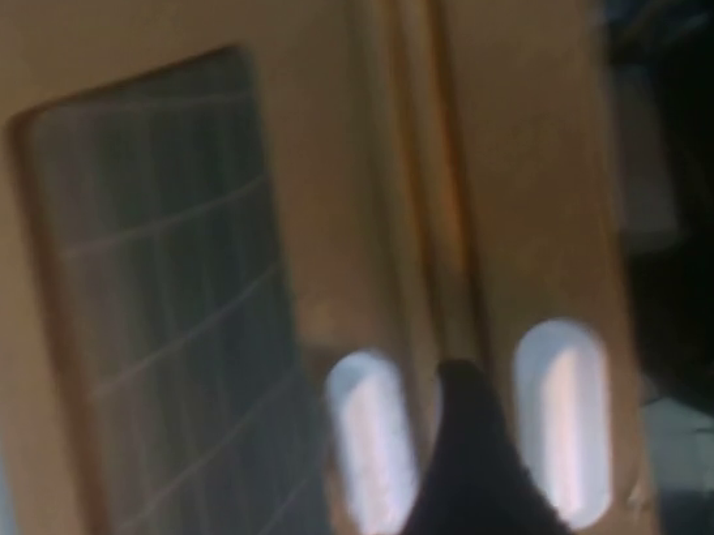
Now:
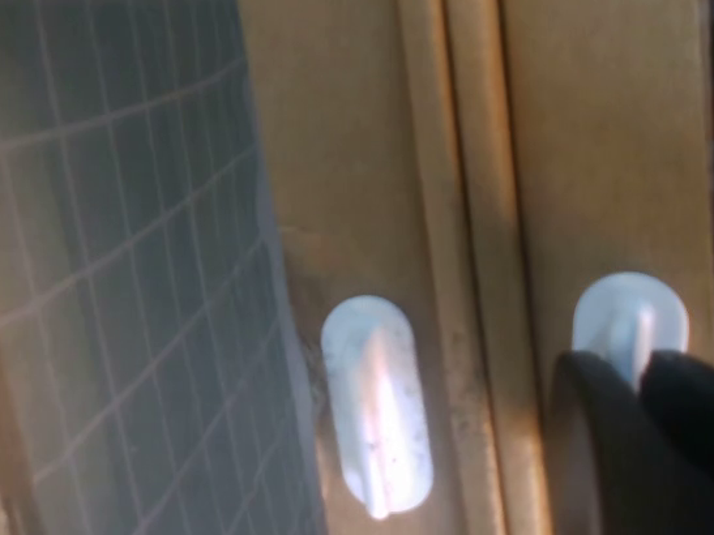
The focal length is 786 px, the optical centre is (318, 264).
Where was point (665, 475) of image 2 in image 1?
on the gripper
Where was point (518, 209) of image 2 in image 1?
[435, 295]
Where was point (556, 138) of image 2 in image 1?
[456, 243]
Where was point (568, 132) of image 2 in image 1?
[463, 238]
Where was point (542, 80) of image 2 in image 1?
[441, 202]
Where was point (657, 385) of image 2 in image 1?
on the gripper
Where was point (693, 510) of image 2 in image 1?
on the gripper
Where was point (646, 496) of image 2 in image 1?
on the gripper
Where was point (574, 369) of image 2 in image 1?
on the gripper
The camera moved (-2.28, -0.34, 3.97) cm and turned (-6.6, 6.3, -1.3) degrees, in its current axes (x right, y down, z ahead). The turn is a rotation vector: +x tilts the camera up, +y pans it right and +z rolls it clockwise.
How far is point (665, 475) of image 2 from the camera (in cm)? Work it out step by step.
Same point in image 1: it moves with the camera, so can't triangulate
Depth ≈ 7.8 cm
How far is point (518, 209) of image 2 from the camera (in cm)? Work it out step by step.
Same point in image 1: (435, 295)
Lens distortion: small
Without the rotation = (435, 295) rotated by (6.6, -6.3, 1.3) degrees = (348, 206)
Disparity in x = 348 − 518 = -170 px
Pixels from centre = 348 − 318 = 30 px
Depth = (focal length × move right − pixels from centre × move ahead) ÷ disparity = (786 × (-2.28) − 30 × 3.97) ÷ (-170) = (-1792.08 − 119.1) ÷ (-170) = -1911.18 ÷ (-170) = 11.2 cm
